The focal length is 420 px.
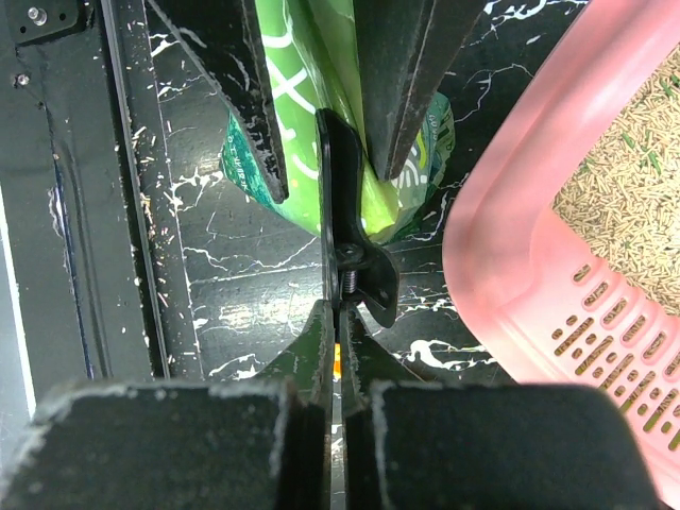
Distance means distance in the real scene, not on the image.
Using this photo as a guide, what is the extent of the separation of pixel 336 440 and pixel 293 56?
109 mm

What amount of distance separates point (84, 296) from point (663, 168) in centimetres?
44.2

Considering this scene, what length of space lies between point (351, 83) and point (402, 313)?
20.6 centimetres

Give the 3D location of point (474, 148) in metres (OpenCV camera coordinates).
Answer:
(0.092, -0.079, 0.295)

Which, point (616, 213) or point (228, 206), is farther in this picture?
point (228, 206)

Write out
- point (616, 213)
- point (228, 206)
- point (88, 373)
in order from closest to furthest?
1. point (616, 213)
2. point (228, 206)
3. point (88, 373)

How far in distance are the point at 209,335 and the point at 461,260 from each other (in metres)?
0.22

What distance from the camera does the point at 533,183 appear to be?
0.624 ft

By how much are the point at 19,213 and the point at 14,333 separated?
0.11m

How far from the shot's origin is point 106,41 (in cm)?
35.1

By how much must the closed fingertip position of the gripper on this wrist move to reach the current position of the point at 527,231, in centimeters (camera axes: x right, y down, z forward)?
(8.6, -3.2, 4.2)

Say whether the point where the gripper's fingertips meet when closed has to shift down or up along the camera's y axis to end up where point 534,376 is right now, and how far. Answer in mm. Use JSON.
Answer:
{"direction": "down", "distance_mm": 39}

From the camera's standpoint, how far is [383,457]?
32 mm

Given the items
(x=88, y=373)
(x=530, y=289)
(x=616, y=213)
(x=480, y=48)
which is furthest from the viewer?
(x=88, y=373)

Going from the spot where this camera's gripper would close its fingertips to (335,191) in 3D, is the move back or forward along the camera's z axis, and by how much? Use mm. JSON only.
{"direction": "back", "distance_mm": 18}

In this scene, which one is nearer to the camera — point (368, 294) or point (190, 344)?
point (368, 294)

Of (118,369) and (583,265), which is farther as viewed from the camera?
(118,369)

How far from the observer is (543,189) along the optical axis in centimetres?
18.8

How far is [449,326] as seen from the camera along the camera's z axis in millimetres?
300

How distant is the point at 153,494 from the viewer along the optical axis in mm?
29

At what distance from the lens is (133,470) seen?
3.0cm

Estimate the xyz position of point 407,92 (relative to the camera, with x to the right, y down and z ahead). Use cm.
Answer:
(1.5, -3.9, 9.6)

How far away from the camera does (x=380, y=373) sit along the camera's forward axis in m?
0.08

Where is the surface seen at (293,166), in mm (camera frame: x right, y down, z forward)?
(-19, -35, 157)

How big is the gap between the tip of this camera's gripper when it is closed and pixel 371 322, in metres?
0.16

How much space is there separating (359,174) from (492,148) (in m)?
0.12

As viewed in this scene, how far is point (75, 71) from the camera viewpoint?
352mm
